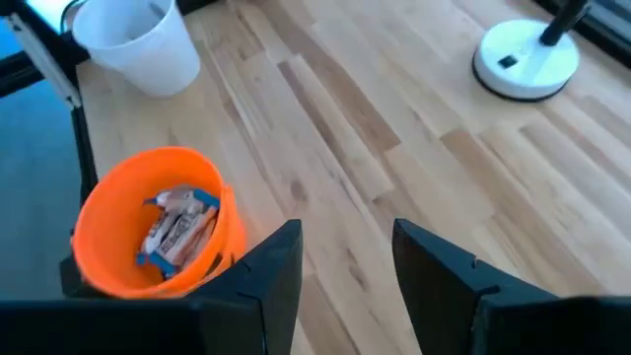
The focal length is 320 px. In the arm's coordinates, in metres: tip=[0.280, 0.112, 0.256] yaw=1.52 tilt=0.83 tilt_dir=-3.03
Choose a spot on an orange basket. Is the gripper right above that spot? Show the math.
Orange basket: at (114, 221)
Spot straight below the gripper: (373, 301)
Gap right in the image ≈ -0.261 m
Gap up in the image ≈ 0.074 m
Image right, in the arm's axes = (cos(yaw), sin(yaw)) = (cos(1.52), sin(1.52)) = (0.051, 0.999)
Image up, in the arm's axes = (-sin(yaw), cos(yaw)) = (-0.999, 0.051)
Move = gap right × image right + gap up × image up = -0.261 × (0.051, 0.999) + 0.074 × (-0.999, 0.051) = (-0.087, -0.257) m
New position = tip + move = (0.280, 0.112) + (-0.087, -0.257) = (0.193, -0.145) m
Length of the move = √((-0.087)² + (-0.257)²) = 0.271 m
Lined up (within 0.02 m)? 0.271 ≥ 0.02, so no
